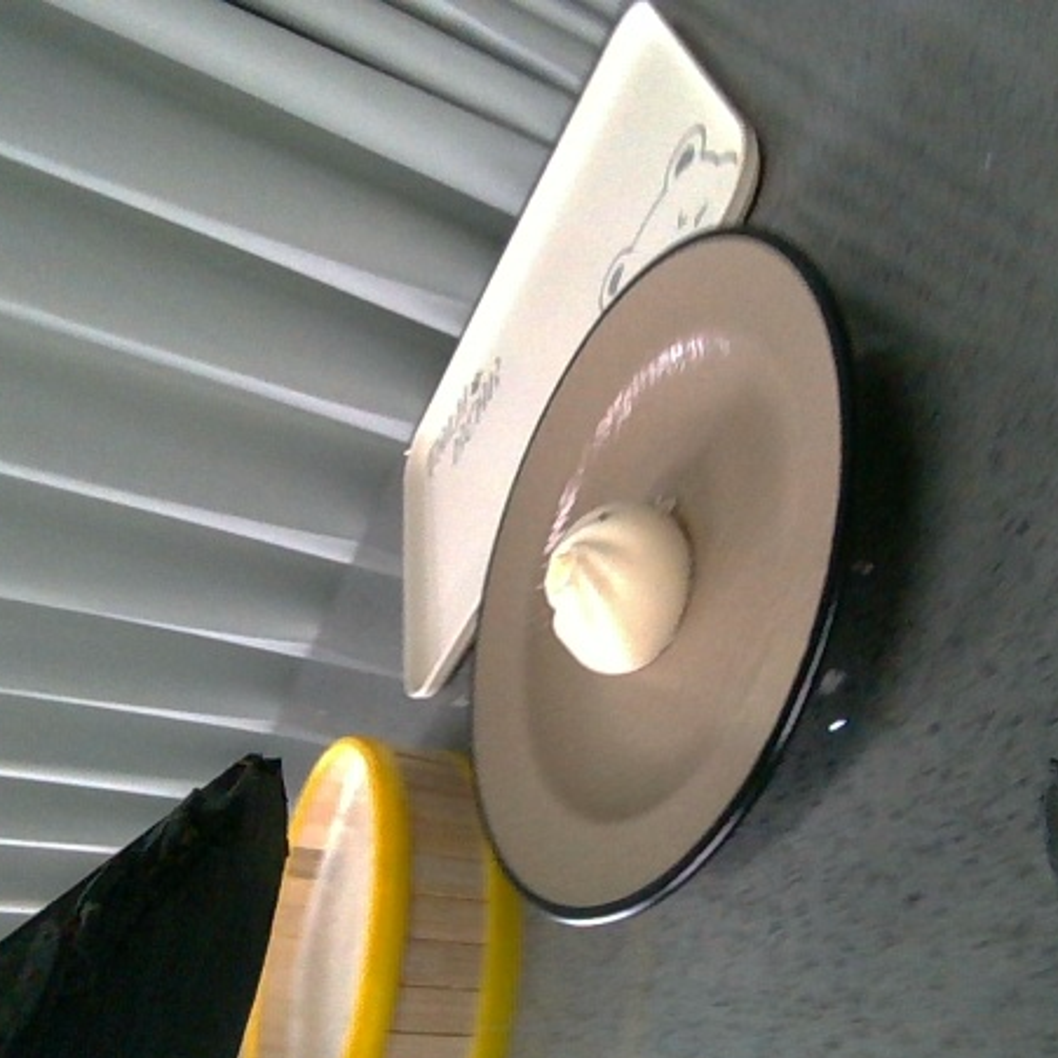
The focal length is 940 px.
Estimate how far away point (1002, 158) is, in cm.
25.7
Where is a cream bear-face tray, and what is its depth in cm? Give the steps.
Position in the image: (650, 165)
Endpoints: (406, 668), (703, 74)
Apparent span = sqrt((703 - 406)^2 + (668 - 74)^2) = 664 px
Real span: about 37.6 cm
Distance from the camera = focal length * real span / apparent span = 940 * 37.6 / 664 = 53.2 cm
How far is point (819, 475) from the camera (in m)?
0.231
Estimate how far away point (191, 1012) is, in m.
0.080
